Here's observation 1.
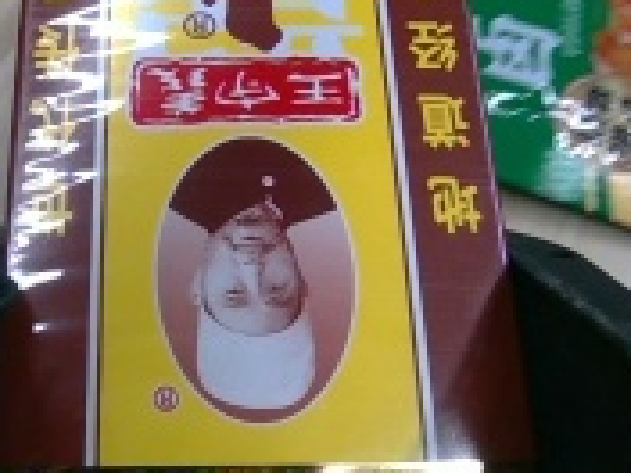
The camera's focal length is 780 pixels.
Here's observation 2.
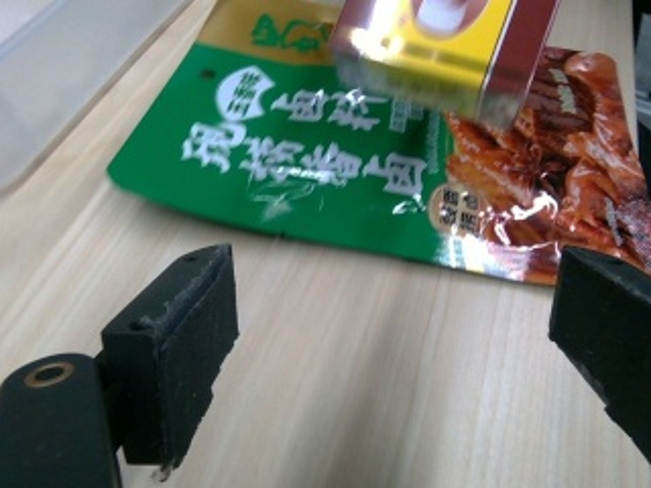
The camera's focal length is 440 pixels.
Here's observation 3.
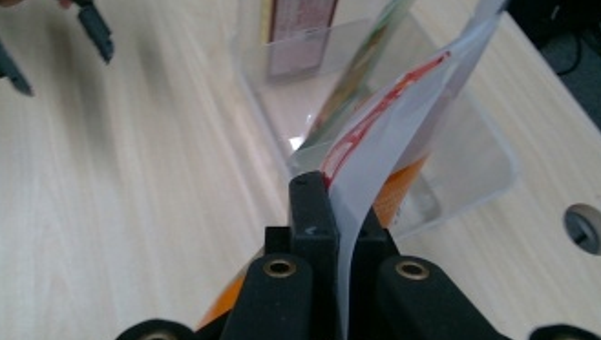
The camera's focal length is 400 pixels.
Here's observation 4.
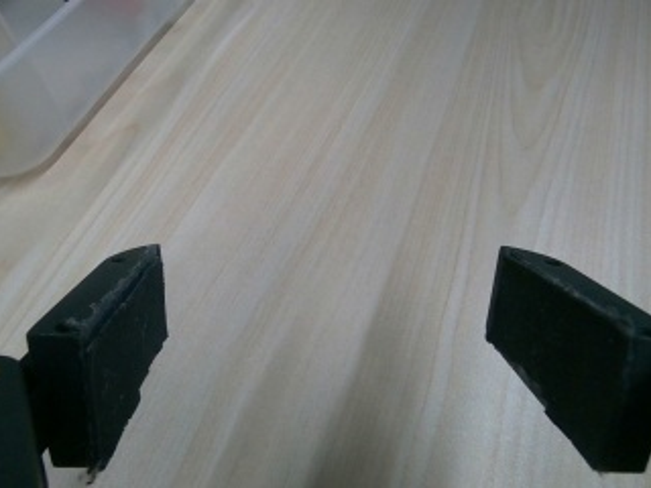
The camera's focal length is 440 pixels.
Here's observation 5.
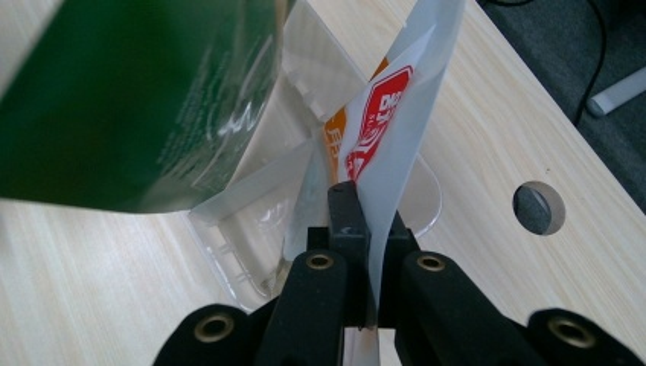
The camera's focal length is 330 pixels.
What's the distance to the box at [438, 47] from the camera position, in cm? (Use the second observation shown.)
The box at [438, 47] is at a depth of 11.7 cm.

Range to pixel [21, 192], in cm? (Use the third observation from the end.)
Pixel [21, 192] has a depth from the camera of 31.3 cm.

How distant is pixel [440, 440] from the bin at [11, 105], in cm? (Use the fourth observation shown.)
The distance from the bin at [11, 105] to pixel [440, 440] is 18.1 cm.

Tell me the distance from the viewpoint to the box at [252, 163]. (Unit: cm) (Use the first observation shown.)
From the lens, the box at [252, 163] is about 9.0 cm away.

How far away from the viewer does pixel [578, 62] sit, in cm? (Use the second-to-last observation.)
The scene depth at pixel [578, 62] is 23.7 cm.

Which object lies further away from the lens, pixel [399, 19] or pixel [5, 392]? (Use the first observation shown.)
Between pixel [5, 392] and pixel [399, 19], the one that lies farther from the camera is pixel [399, 19].

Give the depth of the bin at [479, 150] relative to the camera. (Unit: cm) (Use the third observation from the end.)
Along the camera's viewing axis, the bin at [479, 150] is 31.0 cm out.

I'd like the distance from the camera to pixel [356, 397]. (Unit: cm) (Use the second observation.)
Pixel [356, 397] appears at a camera distance of 14.7 cm.

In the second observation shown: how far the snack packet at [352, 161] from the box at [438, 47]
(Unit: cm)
The direct distance between the snack packet at [352, 161] and the box at [438, 47] works out to 7.1 cm.

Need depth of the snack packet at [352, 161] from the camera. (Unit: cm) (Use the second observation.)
The z-distance from the camera to the snack packet at [352, 161] is 18.3 cm.

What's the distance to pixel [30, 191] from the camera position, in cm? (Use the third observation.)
Measured from the camera, pixel [30, 191] is 31.5 cm away.

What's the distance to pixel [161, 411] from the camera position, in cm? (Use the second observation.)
Pixel [161, 411] lies at roughly 6.7 cm from the camera.

